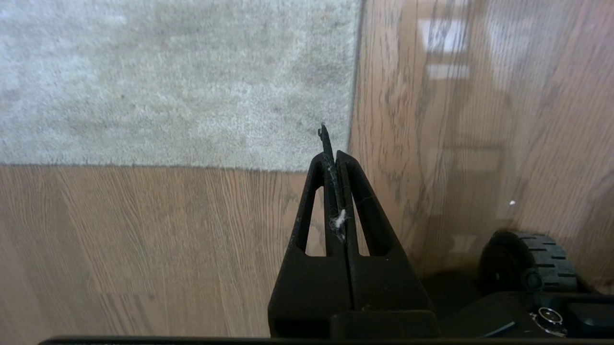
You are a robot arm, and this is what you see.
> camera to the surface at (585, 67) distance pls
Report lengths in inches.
17.0
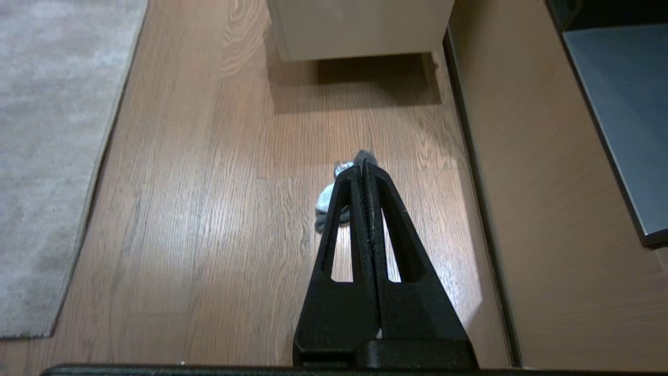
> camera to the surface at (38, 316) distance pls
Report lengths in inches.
27.0
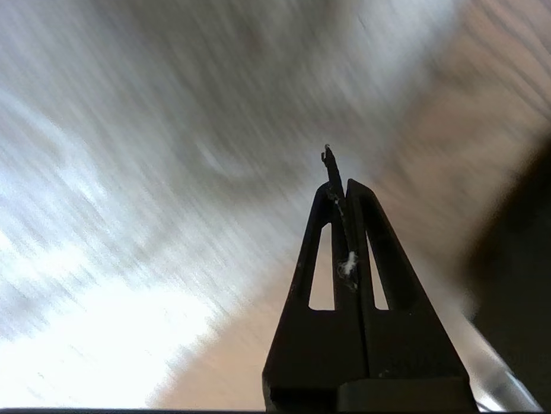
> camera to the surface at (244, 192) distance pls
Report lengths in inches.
7.1
